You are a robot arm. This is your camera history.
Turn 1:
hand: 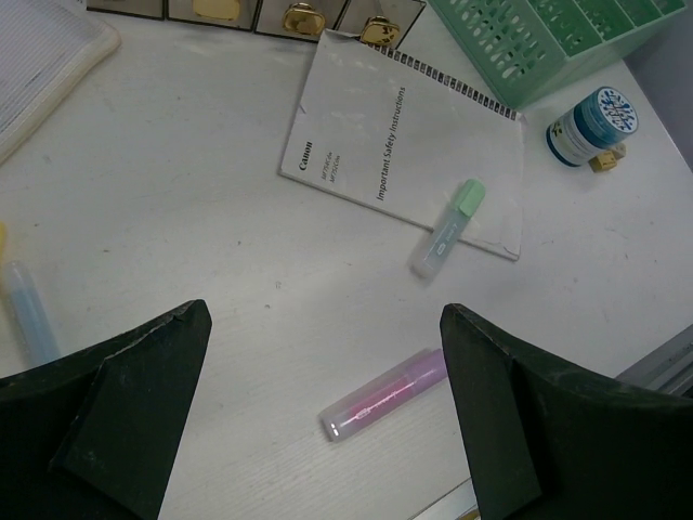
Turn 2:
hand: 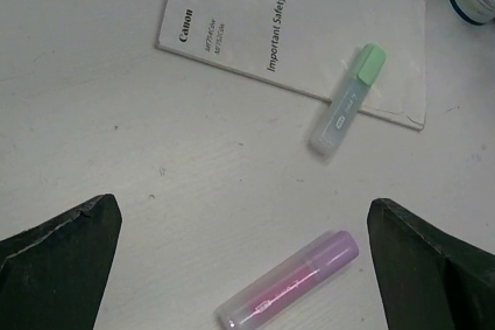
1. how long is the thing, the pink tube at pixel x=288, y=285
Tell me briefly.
I'd guess 119 millimetres.
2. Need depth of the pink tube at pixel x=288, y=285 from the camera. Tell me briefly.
I'd estimate 325 millimetres.
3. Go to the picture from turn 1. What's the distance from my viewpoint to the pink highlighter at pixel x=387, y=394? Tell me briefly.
Its depth is about 328 millimetres.
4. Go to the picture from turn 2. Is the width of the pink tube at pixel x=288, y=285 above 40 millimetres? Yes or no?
No.
